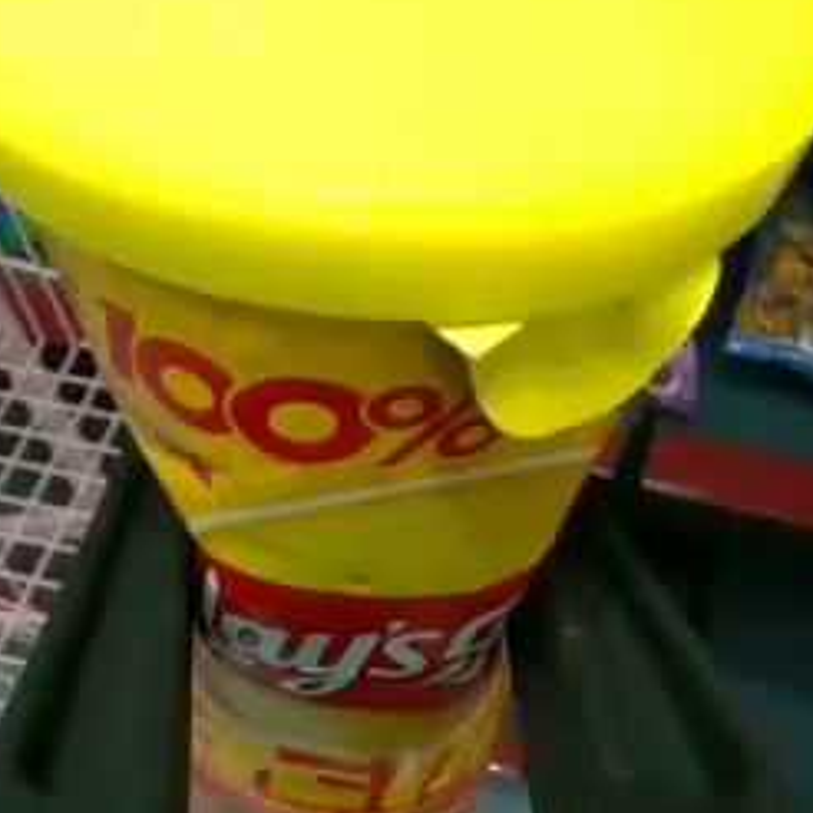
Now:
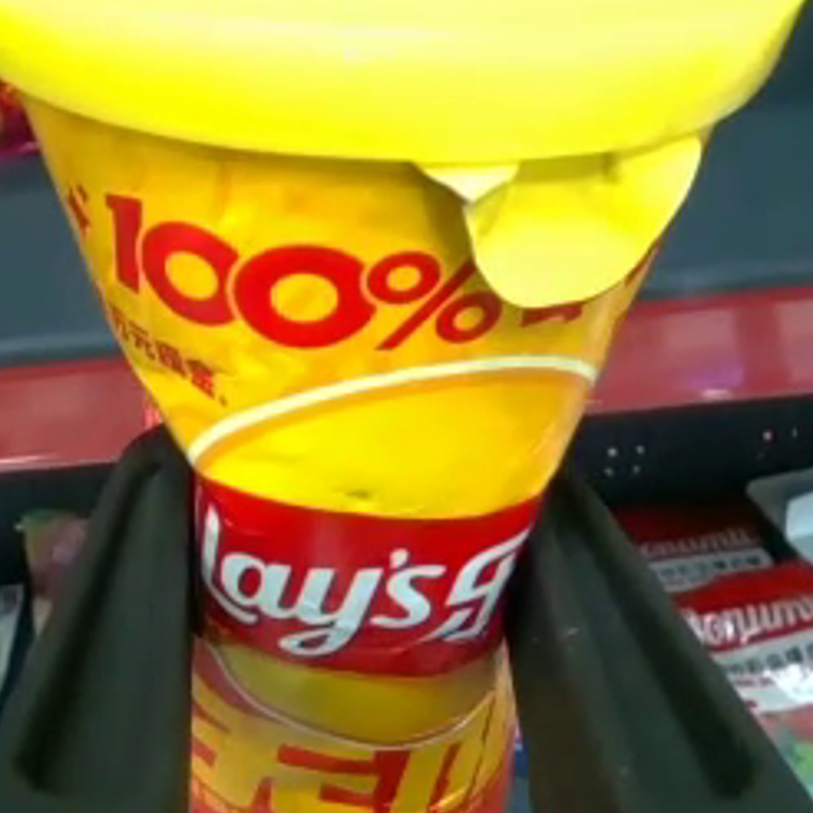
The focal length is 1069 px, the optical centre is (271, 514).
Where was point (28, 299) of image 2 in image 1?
out of view
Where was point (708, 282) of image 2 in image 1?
out of view
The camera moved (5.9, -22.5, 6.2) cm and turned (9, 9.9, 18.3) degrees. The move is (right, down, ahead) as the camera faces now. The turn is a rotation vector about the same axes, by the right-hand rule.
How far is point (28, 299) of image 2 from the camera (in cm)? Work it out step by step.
Match in image 1: out of view, so can't triangulate
Depth by eye ~ 43.8 cm
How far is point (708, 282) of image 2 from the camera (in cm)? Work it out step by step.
Match in image 1: out of view, so can't triangulate
Depth by eye ~ 39.4 cm
